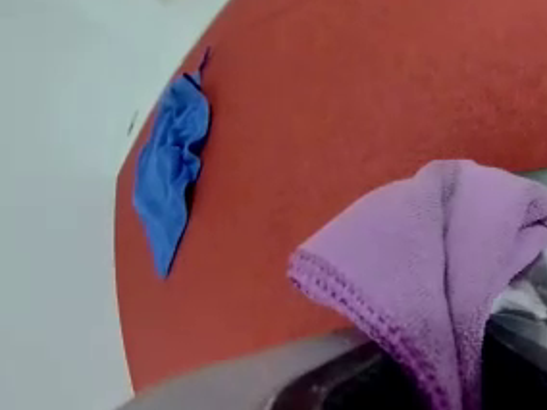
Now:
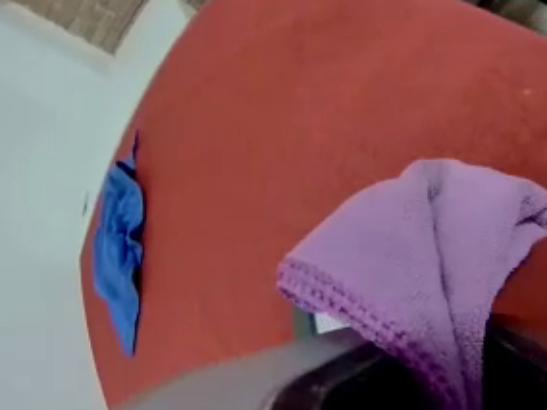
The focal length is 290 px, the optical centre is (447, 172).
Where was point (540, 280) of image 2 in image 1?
out of view
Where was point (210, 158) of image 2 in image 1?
[303, 73]
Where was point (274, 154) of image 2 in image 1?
[392, 72]
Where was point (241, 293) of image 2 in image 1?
[330, 214]
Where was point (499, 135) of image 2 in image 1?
out of view
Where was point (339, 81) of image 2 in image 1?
[478, 9]
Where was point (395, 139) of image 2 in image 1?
out of view
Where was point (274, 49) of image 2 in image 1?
out of view
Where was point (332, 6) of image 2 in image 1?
out of view
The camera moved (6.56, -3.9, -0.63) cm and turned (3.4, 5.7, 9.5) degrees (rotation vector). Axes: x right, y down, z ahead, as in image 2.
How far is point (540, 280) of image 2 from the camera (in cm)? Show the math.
Match in image 1: out of view, so can't triangulate
Estimated depth ≈ 13.1 cm
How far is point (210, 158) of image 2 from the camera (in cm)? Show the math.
Match in image 1: (303, 73)
Lens distortion: too large to triangulate
Estimated depth ≈ 24.3 cm
